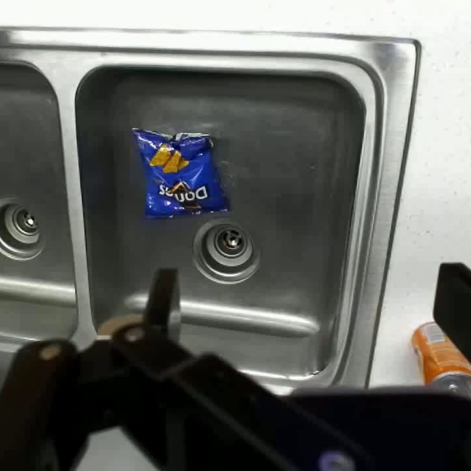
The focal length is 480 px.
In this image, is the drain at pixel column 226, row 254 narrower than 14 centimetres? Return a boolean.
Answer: true
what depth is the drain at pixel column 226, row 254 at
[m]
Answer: 0.805 metres
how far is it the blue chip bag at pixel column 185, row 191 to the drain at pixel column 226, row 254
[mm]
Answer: 153 millimetres
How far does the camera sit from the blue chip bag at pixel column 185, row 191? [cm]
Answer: 70.4 centimetres
